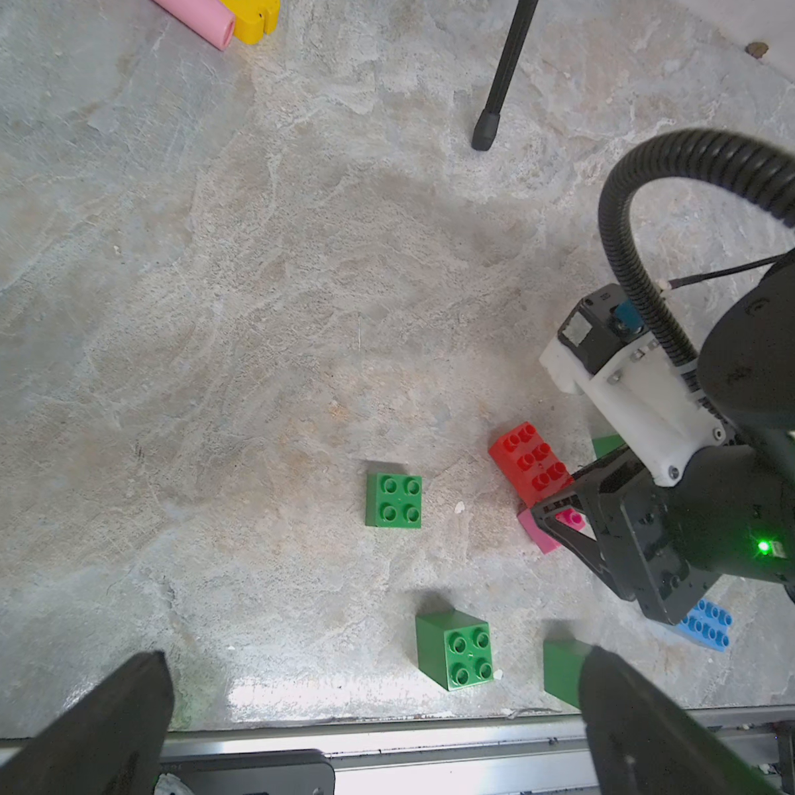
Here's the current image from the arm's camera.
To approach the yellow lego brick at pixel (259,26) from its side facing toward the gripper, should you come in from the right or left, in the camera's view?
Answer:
right
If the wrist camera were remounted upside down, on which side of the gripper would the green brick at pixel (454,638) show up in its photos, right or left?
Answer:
left
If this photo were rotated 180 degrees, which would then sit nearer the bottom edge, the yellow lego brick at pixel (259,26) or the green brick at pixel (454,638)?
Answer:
the yellow lego brick
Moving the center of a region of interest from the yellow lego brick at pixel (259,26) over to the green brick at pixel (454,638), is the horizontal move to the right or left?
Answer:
right
